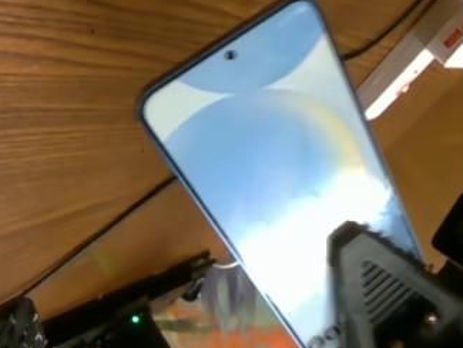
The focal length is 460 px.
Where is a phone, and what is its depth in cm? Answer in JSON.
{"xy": [255, 123], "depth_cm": 17.0}
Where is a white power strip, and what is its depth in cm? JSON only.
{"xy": [450, 36], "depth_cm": 40.6}
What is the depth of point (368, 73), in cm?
46.0
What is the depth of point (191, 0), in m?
0.22
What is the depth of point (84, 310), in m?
0.47
